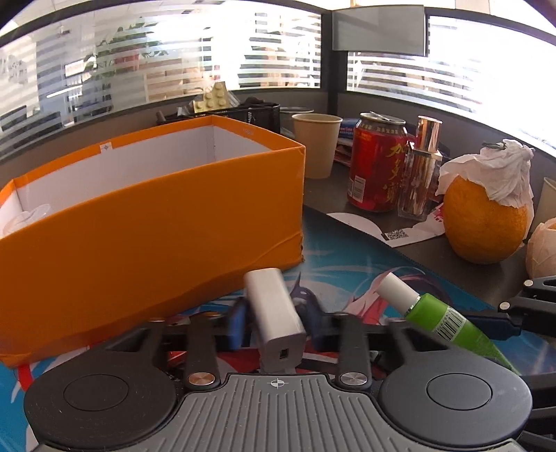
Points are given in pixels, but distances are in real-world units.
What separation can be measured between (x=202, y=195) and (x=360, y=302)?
138mm

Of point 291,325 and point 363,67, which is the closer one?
point 291,325

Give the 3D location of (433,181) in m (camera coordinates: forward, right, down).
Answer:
(0.265, 0.183, -0.070)

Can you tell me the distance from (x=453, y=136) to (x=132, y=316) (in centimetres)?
53.8

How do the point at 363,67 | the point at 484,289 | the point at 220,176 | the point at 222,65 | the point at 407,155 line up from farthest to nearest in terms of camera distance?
1. the point at 363,67
2. the point at 222,65
3. the point at 407,155
4. the point at 484,289
5. the point at 220,176

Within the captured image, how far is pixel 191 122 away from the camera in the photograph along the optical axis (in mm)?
288

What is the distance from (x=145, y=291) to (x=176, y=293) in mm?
22

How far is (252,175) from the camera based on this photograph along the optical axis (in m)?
0.154

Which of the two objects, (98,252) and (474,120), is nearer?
(98,252)

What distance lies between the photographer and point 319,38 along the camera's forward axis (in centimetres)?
47.4

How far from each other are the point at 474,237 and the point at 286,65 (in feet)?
1.634

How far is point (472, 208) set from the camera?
0.188 m

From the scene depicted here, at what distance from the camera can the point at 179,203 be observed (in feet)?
0.444

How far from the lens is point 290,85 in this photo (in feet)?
1.653

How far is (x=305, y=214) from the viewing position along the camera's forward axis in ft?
0.976

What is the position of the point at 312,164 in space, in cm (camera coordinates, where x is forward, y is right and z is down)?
(38.0, 4.9, -11.4)

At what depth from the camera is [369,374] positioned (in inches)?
2.38

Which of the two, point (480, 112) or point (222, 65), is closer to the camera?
point (480, 112)

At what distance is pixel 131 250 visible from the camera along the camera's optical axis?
0.131m

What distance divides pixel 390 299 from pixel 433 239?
0.166 meters

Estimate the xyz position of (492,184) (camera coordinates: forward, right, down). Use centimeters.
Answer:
(16.5, 18.5, -4.9)

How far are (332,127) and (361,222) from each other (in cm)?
15.1

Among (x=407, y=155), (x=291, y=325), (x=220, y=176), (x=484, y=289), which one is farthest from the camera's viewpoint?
(x=407, y=155)
